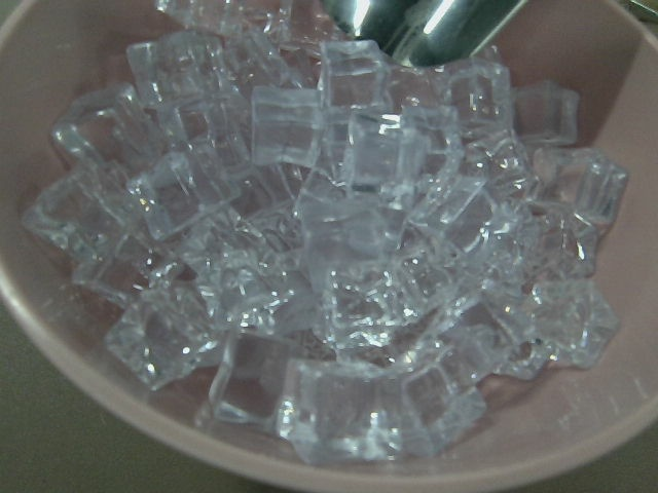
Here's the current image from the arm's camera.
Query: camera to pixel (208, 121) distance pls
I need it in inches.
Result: 6.6 in
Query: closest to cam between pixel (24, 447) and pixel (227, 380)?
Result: Pixel (227, 380)
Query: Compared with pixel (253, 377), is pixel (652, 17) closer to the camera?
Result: No
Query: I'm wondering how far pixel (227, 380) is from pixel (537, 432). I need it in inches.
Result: 2.8 in
